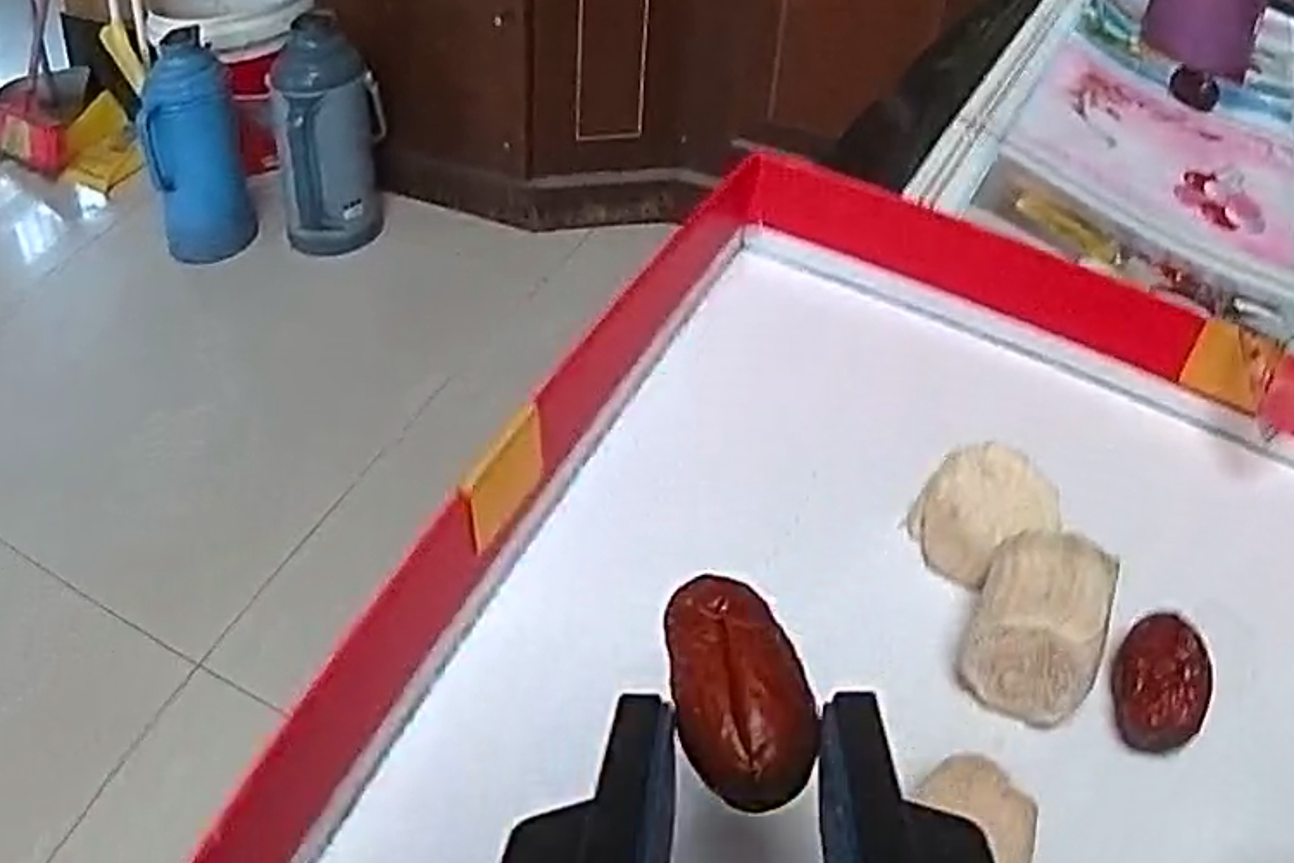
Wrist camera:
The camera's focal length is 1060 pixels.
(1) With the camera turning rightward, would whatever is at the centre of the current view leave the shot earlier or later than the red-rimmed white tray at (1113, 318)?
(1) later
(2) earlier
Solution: (2) earlier
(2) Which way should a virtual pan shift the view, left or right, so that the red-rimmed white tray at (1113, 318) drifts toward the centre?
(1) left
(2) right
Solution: (2) right
